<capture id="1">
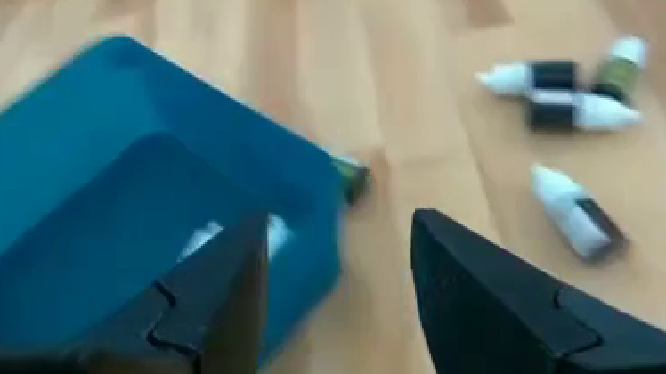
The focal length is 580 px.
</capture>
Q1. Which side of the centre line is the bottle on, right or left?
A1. Right

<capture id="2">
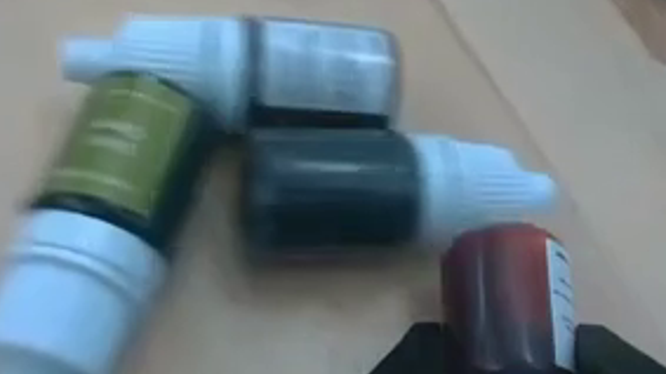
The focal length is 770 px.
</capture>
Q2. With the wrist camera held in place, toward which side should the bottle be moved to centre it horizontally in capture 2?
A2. Right

